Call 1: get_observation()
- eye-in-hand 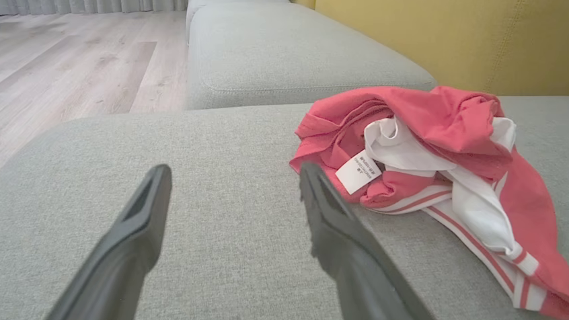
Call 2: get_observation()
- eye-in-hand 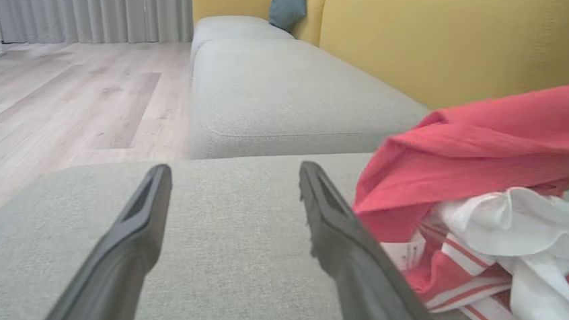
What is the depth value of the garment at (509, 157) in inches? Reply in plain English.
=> 9.3 inches from the camera.
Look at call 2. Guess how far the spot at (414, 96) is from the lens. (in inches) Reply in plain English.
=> I'd estimate 36.6 inches.
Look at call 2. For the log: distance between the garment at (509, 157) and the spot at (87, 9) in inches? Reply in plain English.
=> Roughly 155.5 inches.
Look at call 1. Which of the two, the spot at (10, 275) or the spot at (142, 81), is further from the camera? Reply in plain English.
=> Probably the spot at (142, 81).
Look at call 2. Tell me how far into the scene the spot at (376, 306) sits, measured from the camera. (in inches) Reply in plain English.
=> Close to 2.6 inches.
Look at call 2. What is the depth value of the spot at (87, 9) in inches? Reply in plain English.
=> The camera is 122.0 inches from the spot at (87, 9).
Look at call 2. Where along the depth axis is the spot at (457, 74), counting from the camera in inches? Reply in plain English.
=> It's roughly 31.1 inches from the lens.
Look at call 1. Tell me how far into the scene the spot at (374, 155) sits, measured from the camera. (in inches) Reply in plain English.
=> The spot at (374, 155) sits about 10.9 inches away.
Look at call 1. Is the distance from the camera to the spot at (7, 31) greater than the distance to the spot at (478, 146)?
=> yes
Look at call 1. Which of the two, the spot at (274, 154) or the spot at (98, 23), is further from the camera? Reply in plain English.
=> The spot at (98, 23) sits farther back.
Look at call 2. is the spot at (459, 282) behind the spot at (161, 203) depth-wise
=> yes
